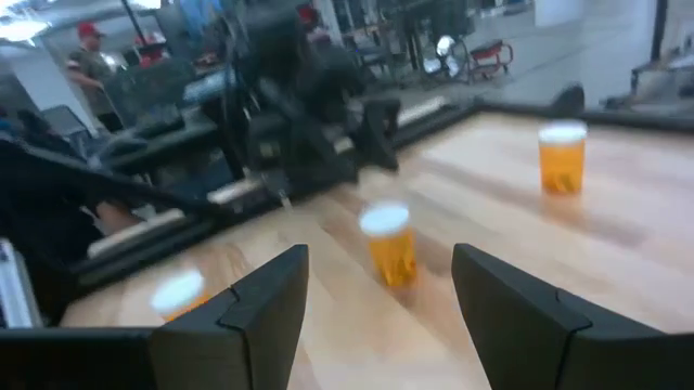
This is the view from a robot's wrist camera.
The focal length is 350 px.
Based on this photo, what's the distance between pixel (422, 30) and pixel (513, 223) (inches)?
Around 171.5 inches.
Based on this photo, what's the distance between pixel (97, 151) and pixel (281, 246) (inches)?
Around 32.1 inches.
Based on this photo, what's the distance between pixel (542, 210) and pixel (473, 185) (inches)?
Around 3.8 inches.
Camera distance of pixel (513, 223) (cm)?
Around 35.3 centimeters.
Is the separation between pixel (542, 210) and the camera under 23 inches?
Yes.
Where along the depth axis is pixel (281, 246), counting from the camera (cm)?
Around 43.7 centimeters.
